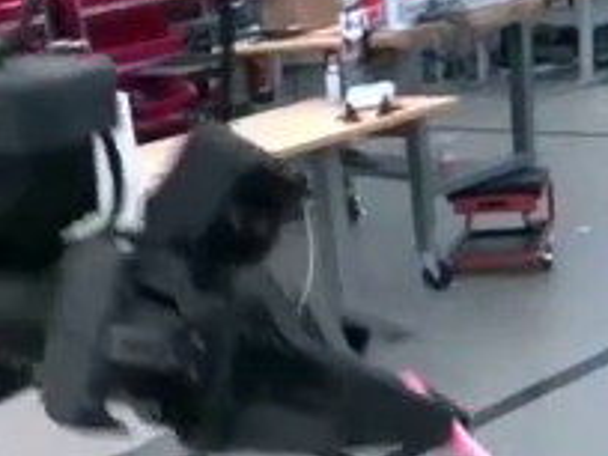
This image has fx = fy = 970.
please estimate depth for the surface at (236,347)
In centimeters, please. About 31.9 centimeters.
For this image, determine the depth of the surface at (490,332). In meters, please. Somewhere near 3.429 meters.
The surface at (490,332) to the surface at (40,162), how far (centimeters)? My estimate is 317.2 centimeters.
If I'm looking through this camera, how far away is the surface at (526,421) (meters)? I'd say 2.816 meters.
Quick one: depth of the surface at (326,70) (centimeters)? I'd say 387.6 centimeters.
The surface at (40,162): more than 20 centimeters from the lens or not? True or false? true
